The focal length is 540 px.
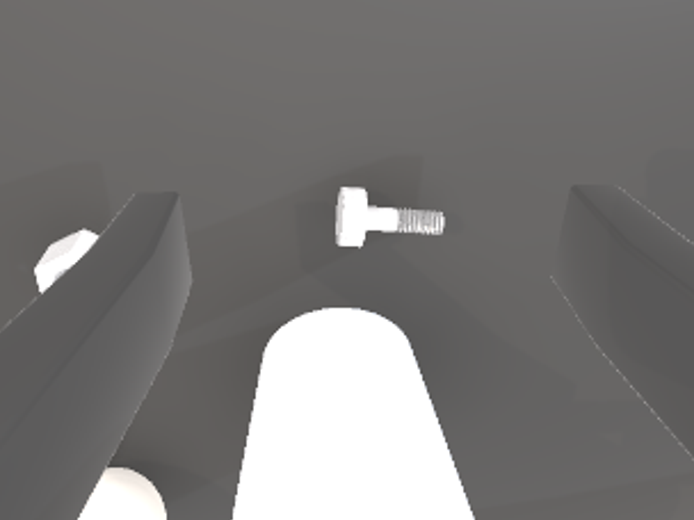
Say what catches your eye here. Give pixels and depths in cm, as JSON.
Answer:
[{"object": "bolt", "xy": [377, 217], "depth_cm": 13.1}]

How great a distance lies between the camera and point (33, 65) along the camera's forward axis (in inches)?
4.27

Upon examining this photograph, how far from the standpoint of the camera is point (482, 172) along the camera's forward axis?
136 millimetres

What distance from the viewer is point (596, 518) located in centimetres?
24.4

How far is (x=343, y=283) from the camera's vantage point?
15.6 cm
